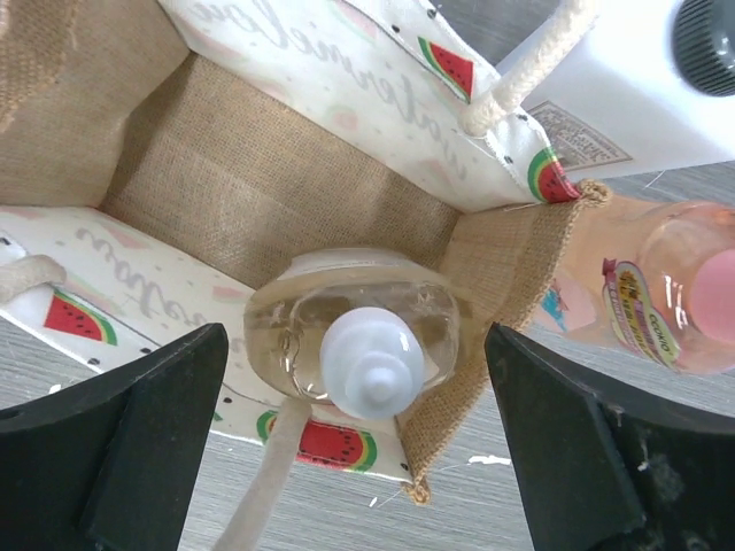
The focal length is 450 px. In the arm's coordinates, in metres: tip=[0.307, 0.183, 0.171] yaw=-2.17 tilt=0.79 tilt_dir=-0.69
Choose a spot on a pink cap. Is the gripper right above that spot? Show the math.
Pink cap: pixel (713, 287)
Spot straight below the gripper: (354, 334)
Error right in the picture ≈ 0.107 m
Error up in the picture ≈ 0.016 m
Picture right, in the arm's axes = (cos(yaw), sin(yaw)) = (cos(-2.17), sin(-2.17)) = (-0.564, -0.826)
Picture up, in the arm's axes = (-sin(yaw), cos(yaw)) = (0.826, -0.564)
Move = error right · picture right + error up · picture up = 0.107 · (-0.564, -0.826) + 0.016 · (0.826, -0.564) = (-0.047, -0.097) m
New position = tip + move = (0.307, 0.183) + (-0.047, -0.097) = (0.260, 0.086) m
Distance to move = √((-0.047)² + (-0.097)²) = 0.108 m
Lined up (within 0.02 m)? 0.108 ≥ 0.02, so no
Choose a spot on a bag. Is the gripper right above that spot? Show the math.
Bag: pixel (208, 171)
Spot straight below the gripper: (354, 334)
Error right in the picture ≈ -0.084 m
Error up in the picture ≈ 0.076 m
Picture right, in the arm's axes = (cos(yaw), sin(yaw)) = (cos(-2.17), sin(-2.17)) = (-0.564, -0.826)
Picture up, in the arm's axes = (-sin(yaw), cos(yaw)) = (0.826, -0.564)
Move = error right · picture right + error up · picture up = -0.084 · (-0.564, -0.826) + 0.076 · (0.826, -0.564) = (0.110, 0.027) m
New position = tip + move = (0.307, 0.183) + (0.110, 0.027) = (0.417, 0.210) m
Distance to move = √(0.110² + 0.027²) = 0.113 m
Lined up (within 0.02 m)? 0.113 ≥ 0.02, so no
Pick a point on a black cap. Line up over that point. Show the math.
Black cap: pixel (705, 22)
Spot straight below the gripper: (354, 334)
Error right in the picture ≈ 0.102 m
Error up in the picture ≈ 0.094 m
Picture right, in the arm's axes = (cos(yaw), sin(yaw)) = (cos(-2.17), sin(-2.17)) = (-0.564, -0.826)
Picture up, in the arm's axes = (-sin(yaw), cos(yaw)) = (0.826, -0.564)
Move = error right · picture right + error up · picture up = 0.102 · (-0.564, -0.826) + 0.094 · (0.826, -0.564) = (0.020, -0.137) m
New position = tip + move = (0.307, 0.183) + (0.020, -0.137) = (0.327, 0.046) m
Distance to move = √(0.020² + (-0.137)²) = 0.138 m
Already lined up (within 0.02 m)? 0.138 ≥ 0.02, so no
